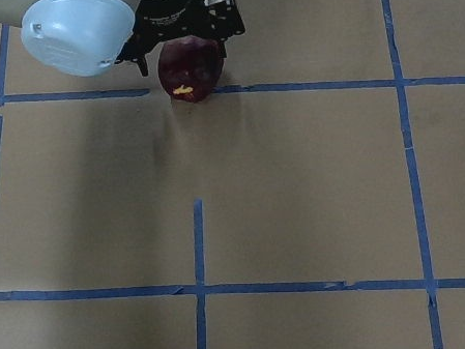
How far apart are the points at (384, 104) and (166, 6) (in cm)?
32.9
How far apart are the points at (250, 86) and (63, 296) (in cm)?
32.7
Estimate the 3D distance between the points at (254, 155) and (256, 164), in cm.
1.0
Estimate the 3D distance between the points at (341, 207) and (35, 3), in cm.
44.4
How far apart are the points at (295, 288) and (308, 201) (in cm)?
10.0
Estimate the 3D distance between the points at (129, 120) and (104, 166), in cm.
6.3
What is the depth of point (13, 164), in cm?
86.1
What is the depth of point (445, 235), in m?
0.80
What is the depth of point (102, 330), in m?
0.77
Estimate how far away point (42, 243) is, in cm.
81.4
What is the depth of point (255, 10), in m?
0.93
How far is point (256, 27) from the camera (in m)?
0.91
